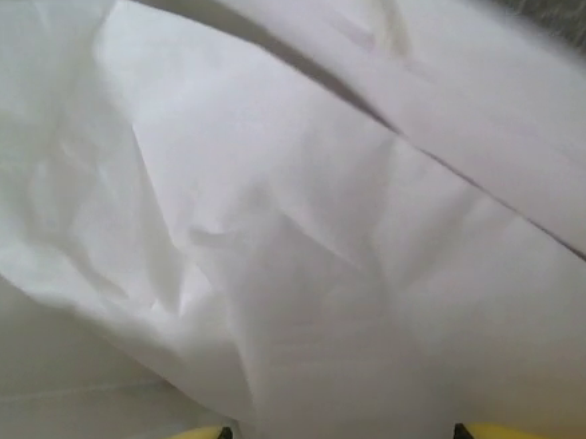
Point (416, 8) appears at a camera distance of 345 mm.
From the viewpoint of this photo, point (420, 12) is 343 mm away.
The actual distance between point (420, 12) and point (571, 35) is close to 95 mm.
